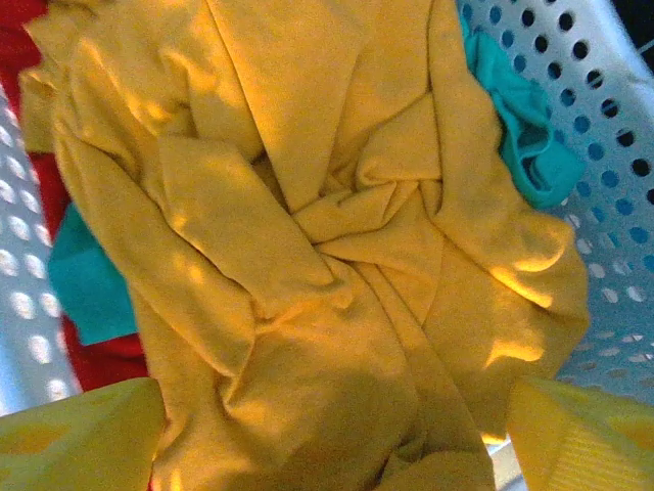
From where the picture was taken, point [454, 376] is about 6 in away.
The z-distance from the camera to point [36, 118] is 6 in.
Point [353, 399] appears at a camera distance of 6 in.
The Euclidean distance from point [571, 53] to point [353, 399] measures 7 in.
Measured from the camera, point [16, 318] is 5 in away.
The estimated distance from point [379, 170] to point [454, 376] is 3 in.
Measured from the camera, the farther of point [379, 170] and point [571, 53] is point [571, 53].
